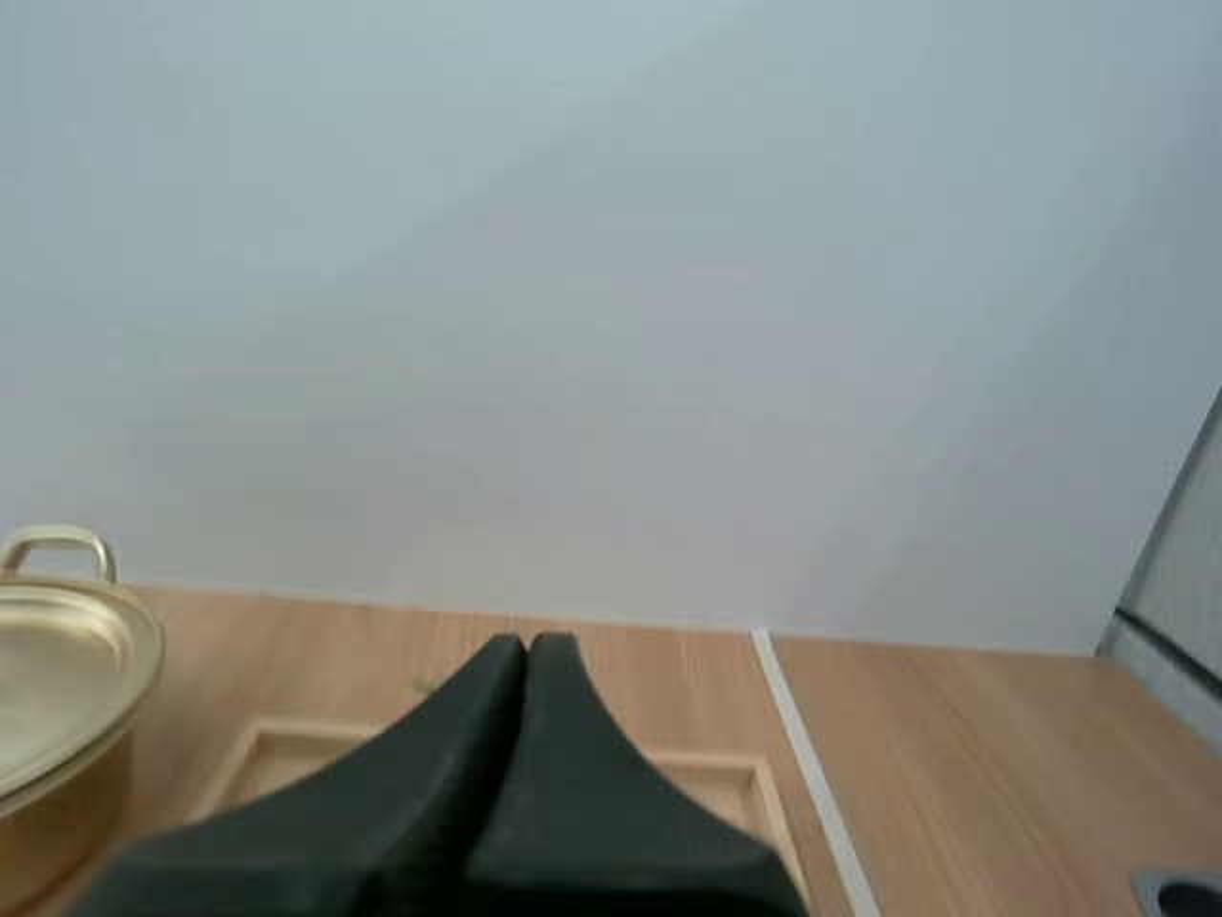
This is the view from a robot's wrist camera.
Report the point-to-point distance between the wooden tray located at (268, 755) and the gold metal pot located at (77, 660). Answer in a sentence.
The vector from the wooden tray located at (268, 755) to the gold metal pot located at (77, 660) has a length of 3.7 inches.
